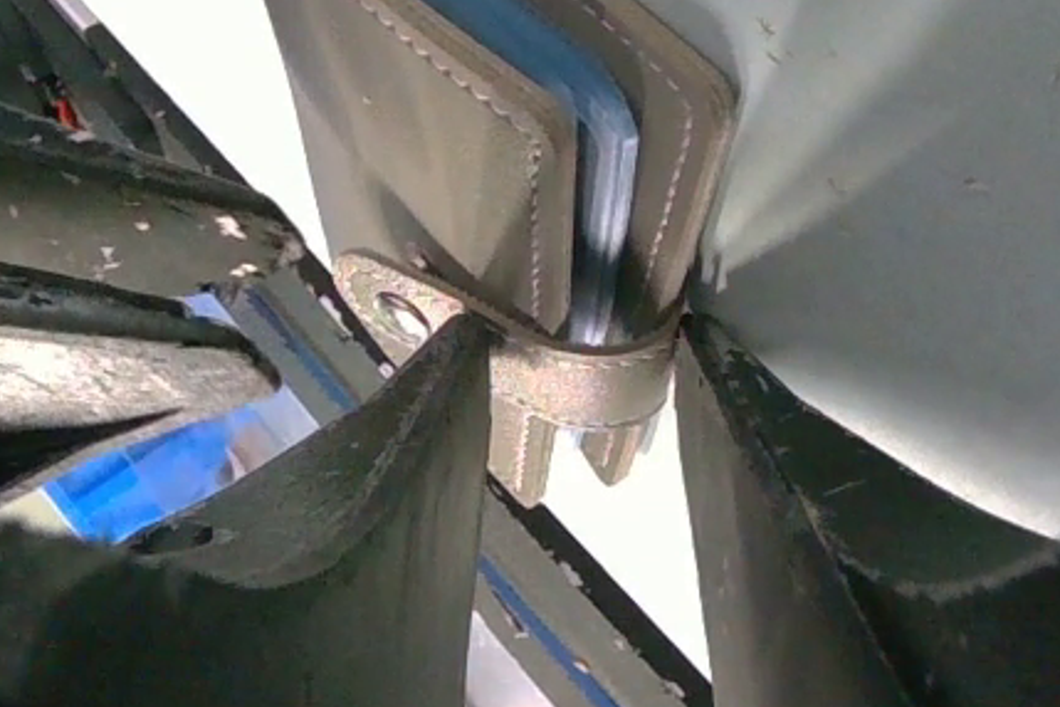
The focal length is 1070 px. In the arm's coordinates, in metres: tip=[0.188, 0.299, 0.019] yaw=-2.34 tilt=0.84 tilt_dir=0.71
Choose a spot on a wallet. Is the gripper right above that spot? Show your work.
Wallet: pixel (453, 174)
Spot straight below the gripper: (585, 331)
Error right in the image ≈ -0.013 m
Error up in the image ≈ 0.029 m
Image right, in the arm's axes = (cos(yaw), sin(yaw)) = (cos(-2.34), sin(-2.34)) = (-0.696, -0.718)
Image up, in the arm's axes = (-sin(yaw), cos(yaw)) = (0.718, -0.696)
Move = error right · image right + error up · image up = -0.013 · (-0.696, -0.718) + 0.029 · (0.718, -0.696) = (0.030, -0.011) m
Target = tip + move = (0.188, 0.299) + (0.030, -0.011) = (0.218, 0.288) m
Distance to move = √(0.030² + (-0.011)²) = 0.032 m
Lined up (within 0.02 m)? 0.032 ≥ 0.02, so no
